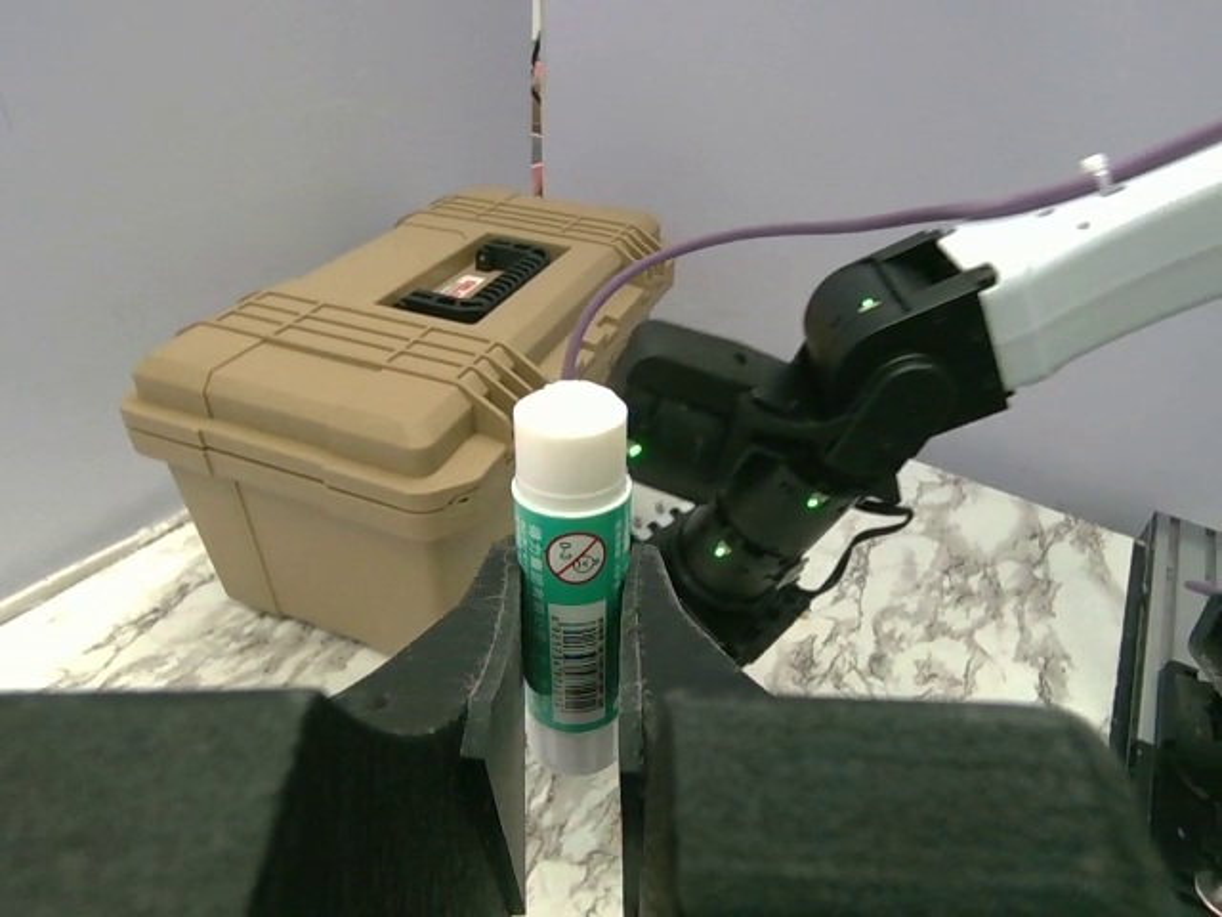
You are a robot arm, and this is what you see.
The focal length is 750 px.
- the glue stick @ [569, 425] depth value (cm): 11.1
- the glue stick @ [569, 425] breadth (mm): 17
